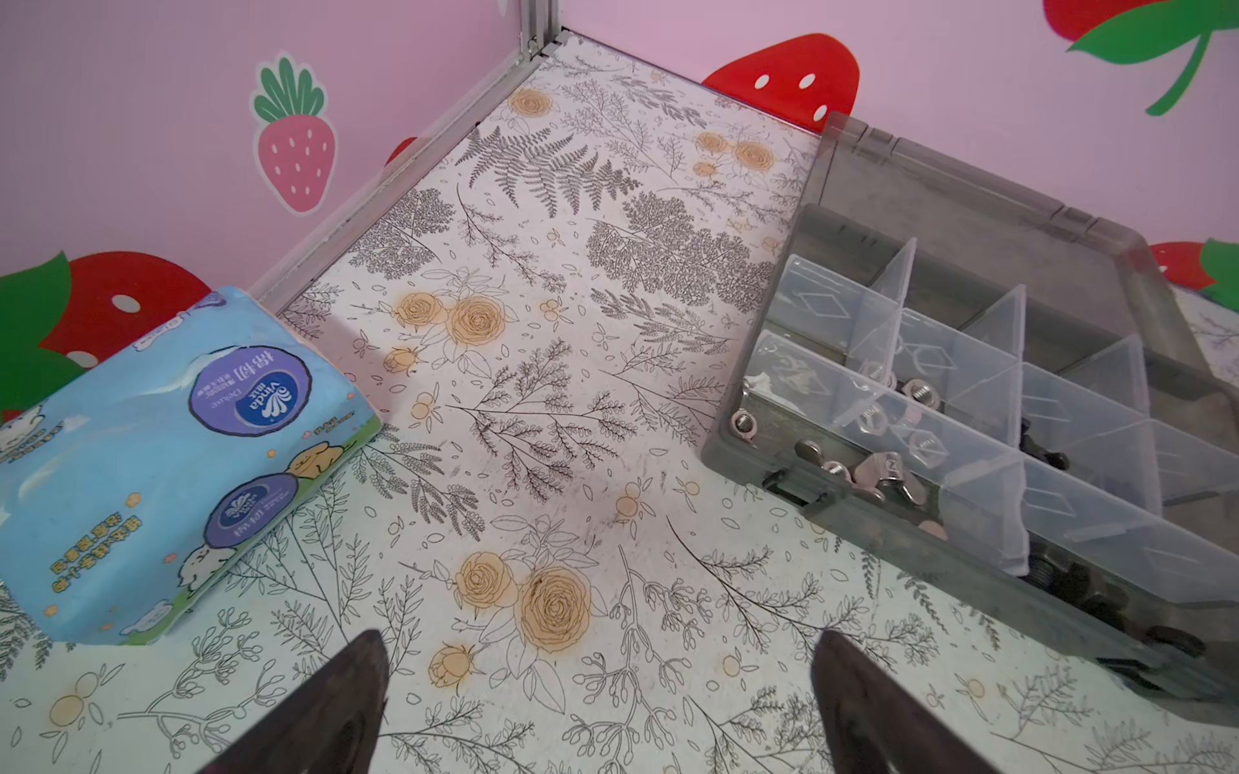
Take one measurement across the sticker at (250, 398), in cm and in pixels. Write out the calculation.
Actual span ≈ 4.3 cm
Edge pixels: (250, 346), (250, 435)
Apparent span = 435 - 346 = 89 px
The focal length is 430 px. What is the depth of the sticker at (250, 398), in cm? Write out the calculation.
Distance = focal length × actual span / apparent span = 430 × 4.3 / 89 = 20.8 cm
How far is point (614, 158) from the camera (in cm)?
39.1
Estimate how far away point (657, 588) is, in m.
0.240
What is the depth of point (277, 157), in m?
0.317
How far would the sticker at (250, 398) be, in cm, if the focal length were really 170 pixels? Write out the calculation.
Distance = focal length × actual span / apparent span = 170 × 4.3 / 89 = 8.2 cm
